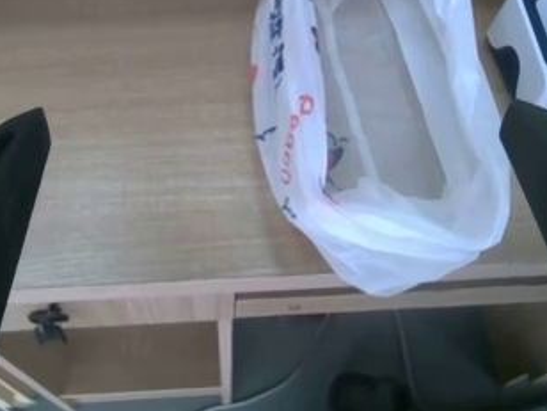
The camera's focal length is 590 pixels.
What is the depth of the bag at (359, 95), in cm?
45.3
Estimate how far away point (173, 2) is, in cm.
59.6
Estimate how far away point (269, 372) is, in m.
1.081
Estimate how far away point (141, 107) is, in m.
0.523
